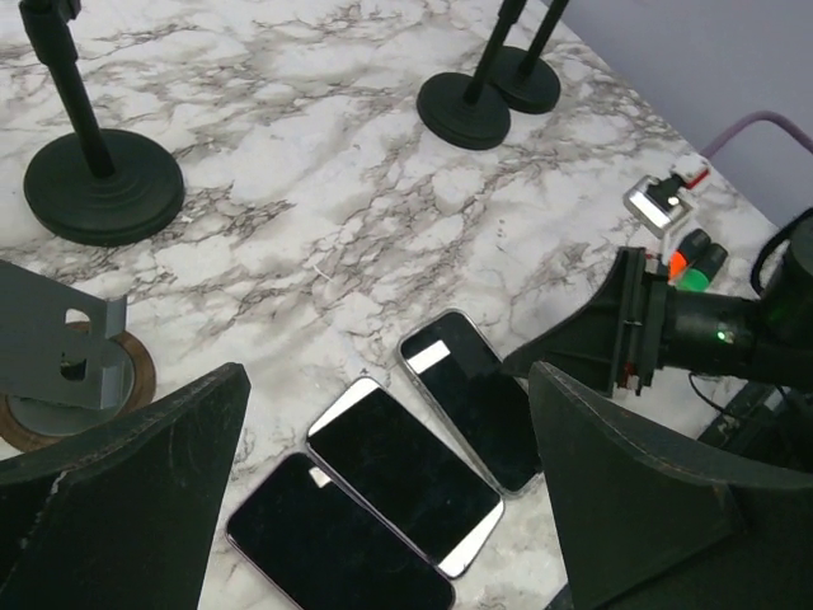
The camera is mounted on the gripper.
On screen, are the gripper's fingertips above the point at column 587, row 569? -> yes
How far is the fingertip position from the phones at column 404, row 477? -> 225mm
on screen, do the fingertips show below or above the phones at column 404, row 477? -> above
